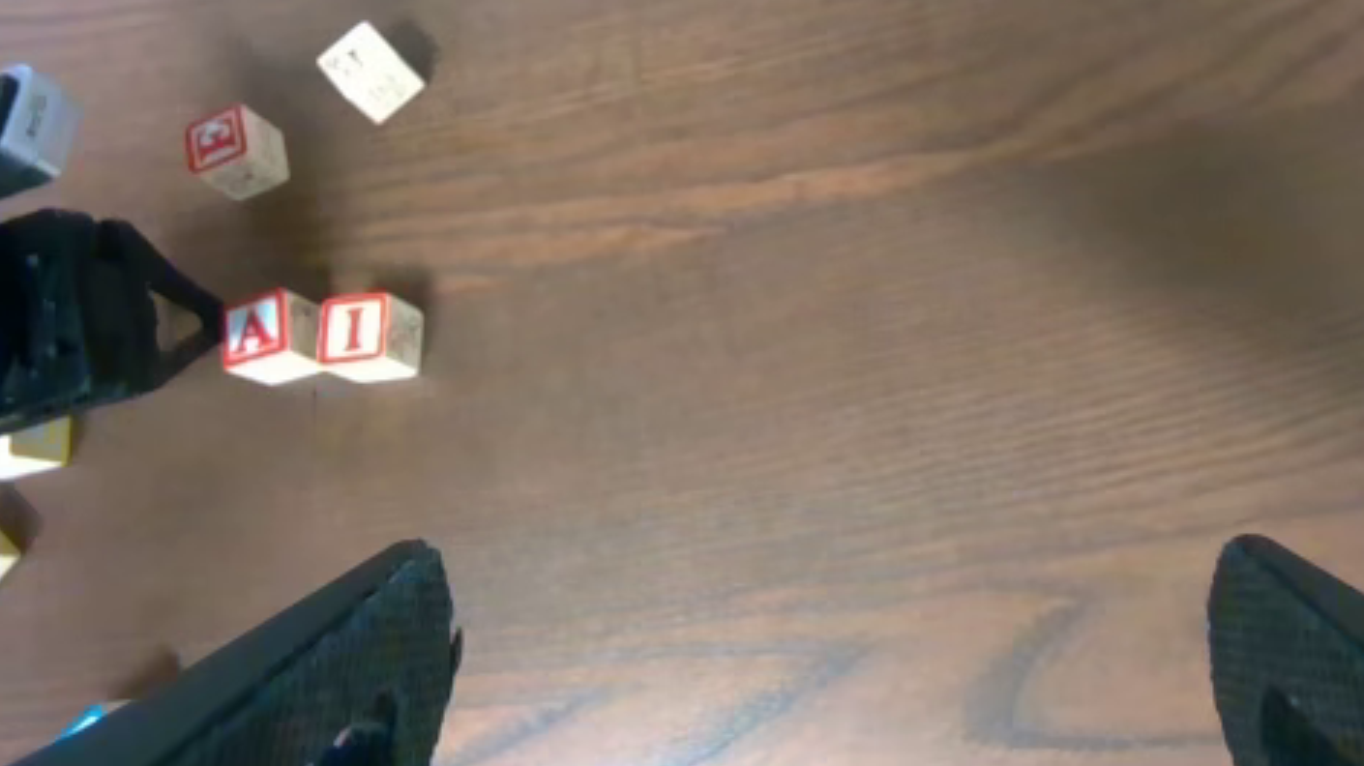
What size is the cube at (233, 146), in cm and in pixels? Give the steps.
Actual span ≈ 4.0 cm
Opposite edges: (220, 115), (254, 195)
Apparent span = √((254 − 220)² + (195 − 115)²) = 87 px
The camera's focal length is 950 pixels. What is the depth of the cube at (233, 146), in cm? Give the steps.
Depth = focal length × actual span ÷ apparent span = 950 × 4.0 ÷ 87 = 43.7 cm
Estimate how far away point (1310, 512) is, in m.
0.35
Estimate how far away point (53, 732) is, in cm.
38.4
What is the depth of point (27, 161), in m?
0.33
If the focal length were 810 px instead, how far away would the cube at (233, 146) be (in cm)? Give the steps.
Depth = focal length × actual span ÷ apparent span = 810 × 4.0 ÷ 87 = 37.2 cm
